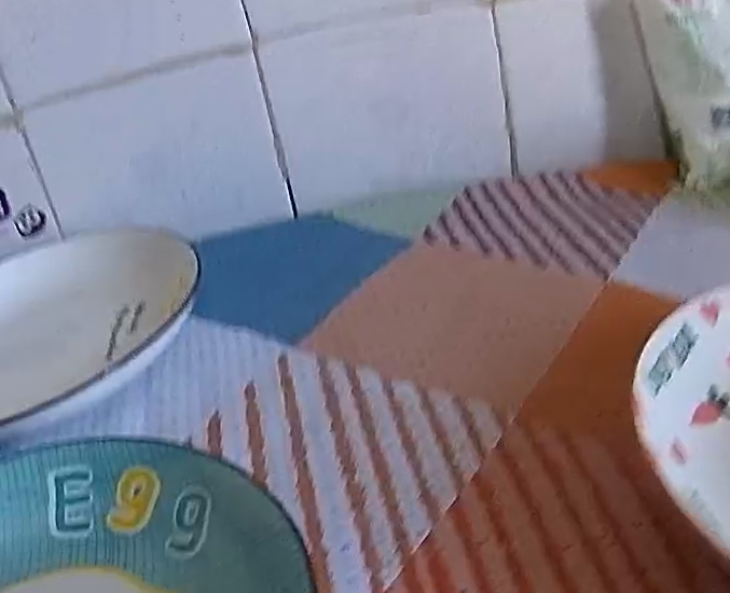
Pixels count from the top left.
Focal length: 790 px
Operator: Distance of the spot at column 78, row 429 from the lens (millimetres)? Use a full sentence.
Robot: Looking through the camera, the spot at column 78, row 429 is about 362mm away.
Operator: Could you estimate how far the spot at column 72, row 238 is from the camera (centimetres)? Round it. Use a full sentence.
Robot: Along the camera's viewing axis, the spot at column 72, row 238 is 50cm out.
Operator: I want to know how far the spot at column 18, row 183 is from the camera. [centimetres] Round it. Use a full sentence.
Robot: The range from the camera to the spot at column 18, row 183 is 48cm.
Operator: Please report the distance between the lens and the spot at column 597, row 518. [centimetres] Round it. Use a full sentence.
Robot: From the lens, the spot at column 597, row 518 is about 27cm away.
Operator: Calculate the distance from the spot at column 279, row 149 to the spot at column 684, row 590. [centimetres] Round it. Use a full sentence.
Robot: The 3D distance between the spot at column 279, row 149 and the spot at column 684, row 590 comes to 36cm.
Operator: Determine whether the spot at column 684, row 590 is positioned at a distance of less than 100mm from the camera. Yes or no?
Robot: No.
